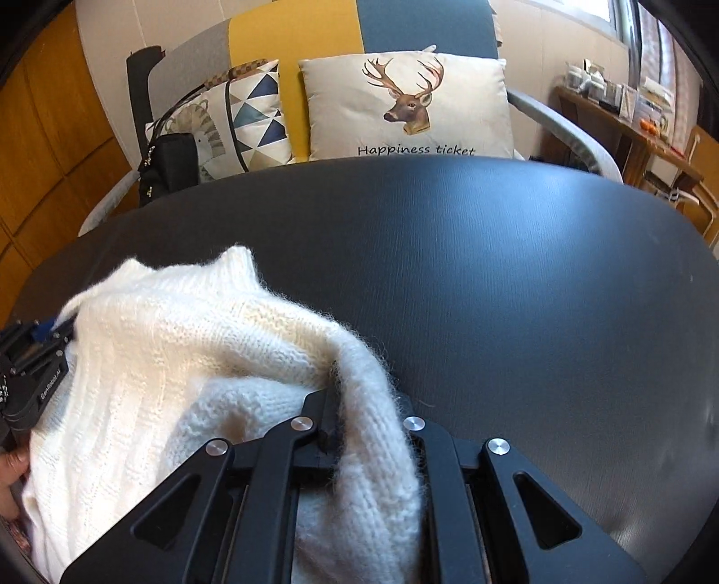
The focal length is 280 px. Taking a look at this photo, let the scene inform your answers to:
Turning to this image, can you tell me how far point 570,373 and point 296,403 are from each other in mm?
132

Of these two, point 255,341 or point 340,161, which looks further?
point 340,161

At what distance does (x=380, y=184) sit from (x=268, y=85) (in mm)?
555

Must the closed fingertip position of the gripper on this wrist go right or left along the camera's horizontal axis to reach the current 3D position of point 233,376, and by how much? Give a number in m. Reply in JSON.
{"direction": "left", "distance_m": 0.056}

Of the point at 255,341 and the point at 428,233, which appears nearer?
the point at 255,341

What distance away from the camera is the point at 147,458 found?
0.08 metres

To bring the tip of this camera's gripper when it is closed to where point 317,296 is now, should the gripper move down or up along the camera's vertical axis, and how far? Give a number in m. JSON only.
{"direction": "up", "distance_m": 0.039}

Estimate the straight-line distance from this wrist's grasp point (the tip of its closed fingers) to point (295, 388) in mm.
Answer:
34

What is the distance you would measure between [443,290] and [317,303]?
0.231 feet

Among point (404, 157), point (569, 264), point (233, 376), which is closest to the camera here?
point (233, 376)

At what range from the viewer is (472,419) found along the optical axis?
0.341 feet

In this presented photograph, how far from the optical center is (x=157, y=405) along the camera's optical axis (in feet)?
0.33

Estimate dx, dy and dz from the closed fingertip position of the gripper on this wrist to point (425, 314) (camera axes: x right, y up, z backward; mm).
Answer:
(35, 29, -10)

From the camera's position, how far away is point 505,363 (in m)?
0.12

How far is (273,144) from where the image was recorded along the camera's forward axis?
58.9 centimetres

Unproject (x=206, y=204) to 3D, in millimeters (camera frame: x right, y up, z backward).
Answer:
(-159, 103, -255)

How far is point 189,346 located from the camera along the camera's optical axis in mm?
117

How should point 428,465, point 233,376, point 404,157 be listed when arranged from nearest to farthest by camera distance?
point 428,465
point 233,376
point 404,157

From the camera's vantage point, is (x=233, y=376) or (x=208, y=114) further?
(x=208, y=114)

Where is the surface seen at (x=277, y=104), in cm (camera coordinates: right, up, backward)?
(-19.2, 48.8, -54.6)

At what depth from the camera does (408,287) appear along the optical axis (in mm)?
150

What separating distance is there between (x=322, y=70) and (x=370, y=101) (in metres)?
0.15

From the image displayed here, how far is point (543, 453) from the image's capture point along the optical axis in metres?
0.09

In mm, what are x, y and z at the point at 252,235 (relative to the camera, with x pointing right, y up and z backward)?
(-80, 51, -202)

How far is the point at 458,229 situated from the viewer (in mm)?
173

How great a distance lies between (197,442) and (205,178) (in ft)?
2.51

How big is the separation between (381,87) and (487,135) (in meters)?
0.27
